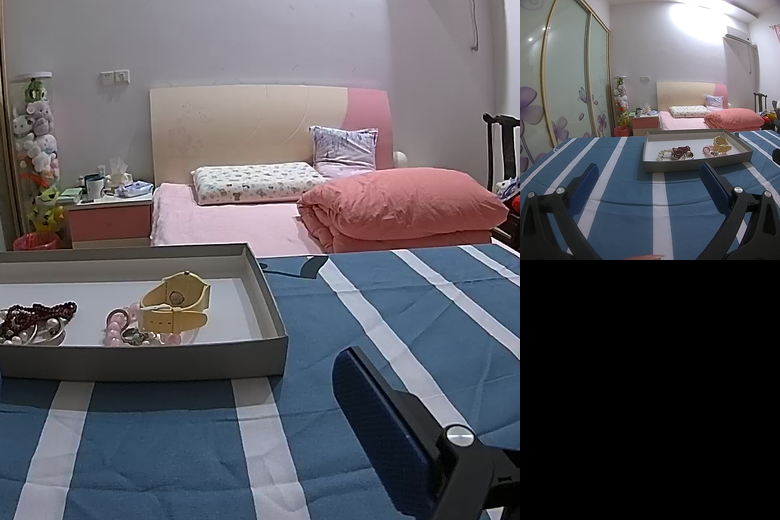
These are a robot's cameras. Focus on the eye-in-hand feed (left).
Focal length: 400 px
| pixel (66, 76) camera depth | 75 inches. |
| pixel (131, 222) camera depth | 77 inches. |
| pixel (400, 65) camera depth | 91 inches. |
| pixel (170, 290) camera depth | 15 inches. |
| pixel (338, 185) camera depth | 54 inches. |
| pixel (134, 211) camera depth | 76 inches. |
